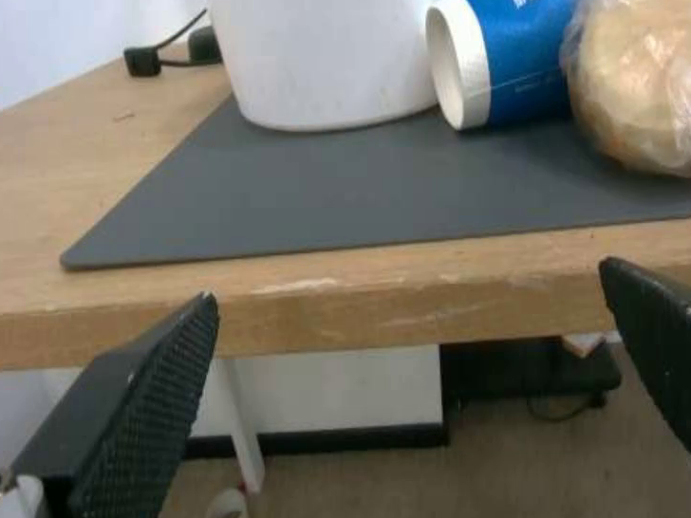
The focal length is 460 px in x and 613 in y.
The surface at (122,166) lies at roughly 325 mm from the camera.
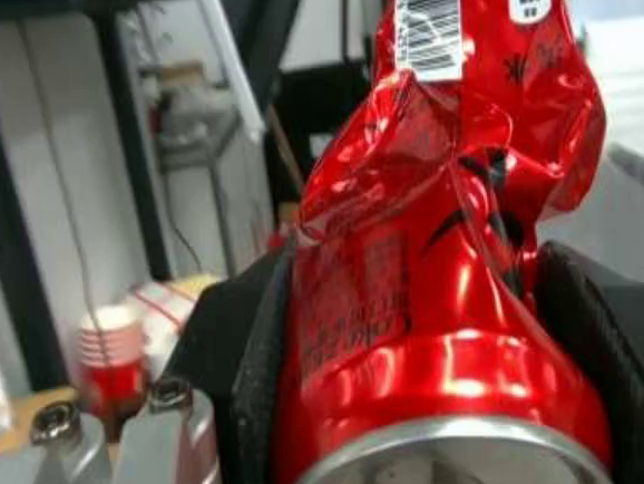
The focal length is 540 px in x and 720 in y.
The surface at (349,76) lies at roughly 2504 mm from the camera.
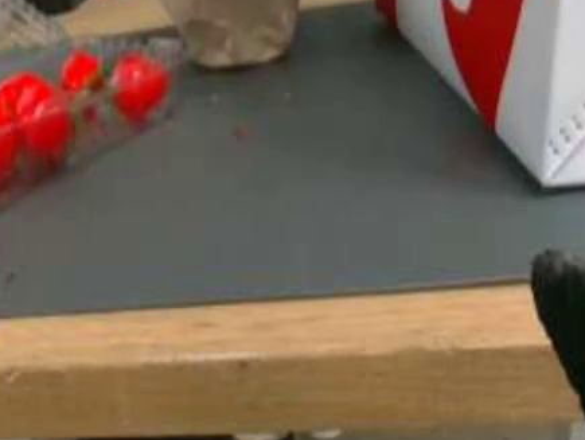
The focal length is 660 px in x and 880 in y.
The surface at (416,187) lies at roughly 273 mm from the camera.
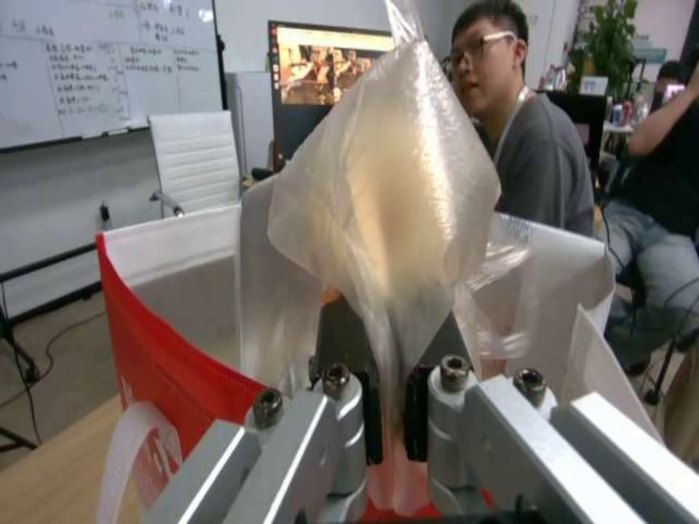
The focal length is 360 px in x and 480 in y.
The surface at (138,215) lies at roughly 2481 mm from the camera.
